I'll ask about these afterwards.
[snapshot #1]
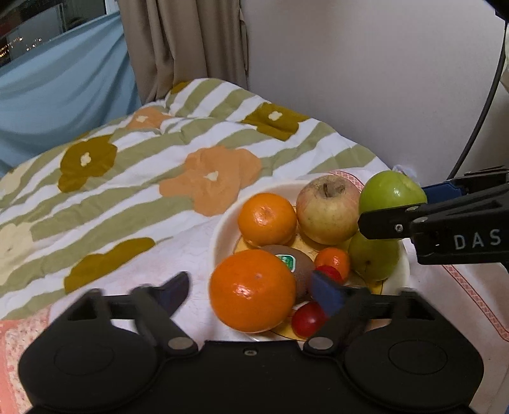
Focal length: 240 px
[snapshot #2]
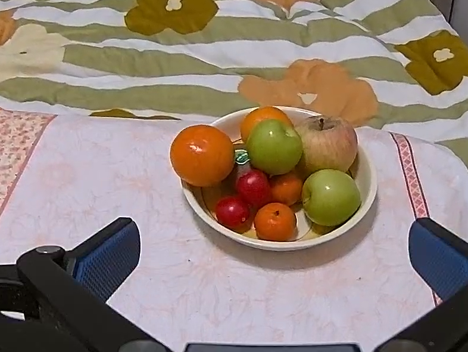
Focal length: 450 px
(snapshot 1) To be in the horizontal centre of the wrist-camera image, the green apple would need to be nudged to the left.
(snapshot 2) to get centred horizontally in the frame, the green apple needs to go left.
